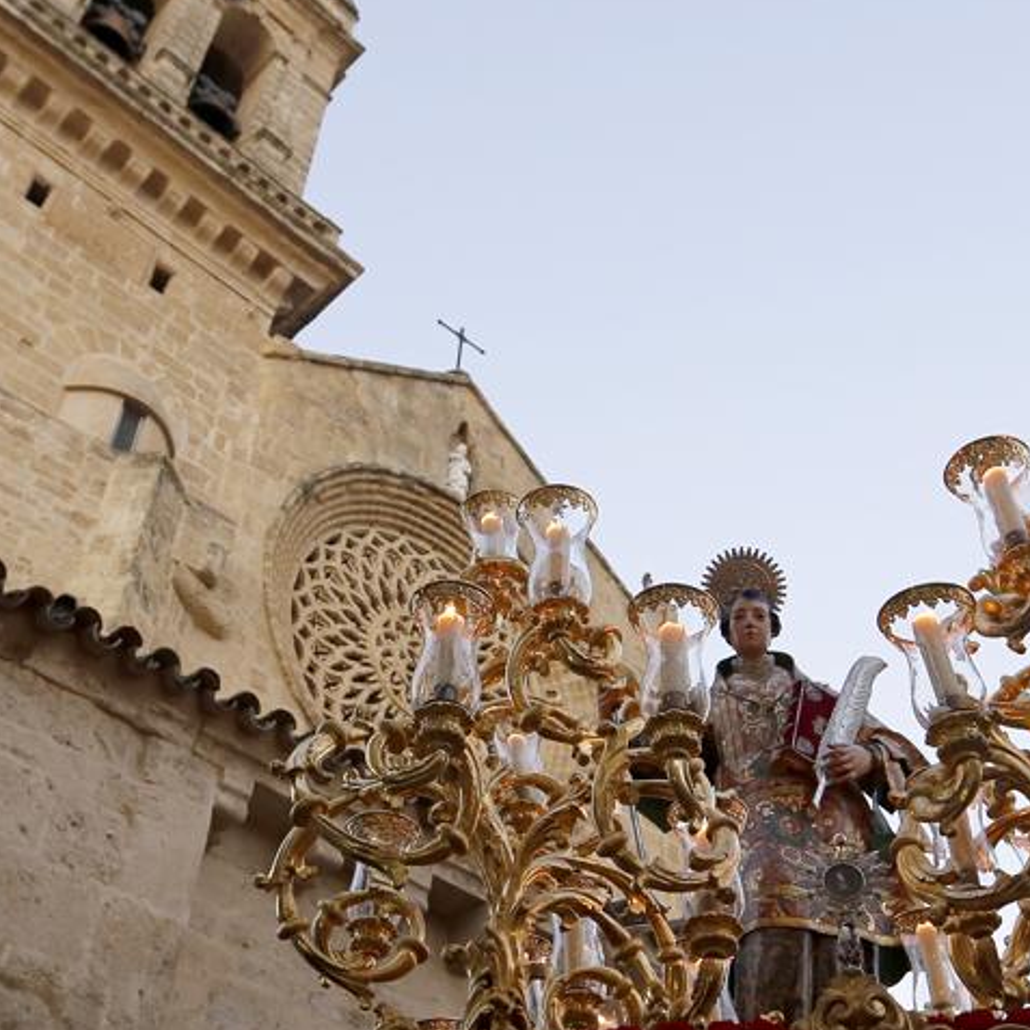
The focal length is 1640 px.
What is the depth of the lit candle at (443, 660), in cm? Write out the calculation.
Edge pixels: (448, 603), (448, 701)
True size ≈ 29.5 cm
Size in the image = 701 - 603 = 98 px
Distance = focal length * true size / size in the image = 1640 * 29.5 / 98 = 493.7 cm
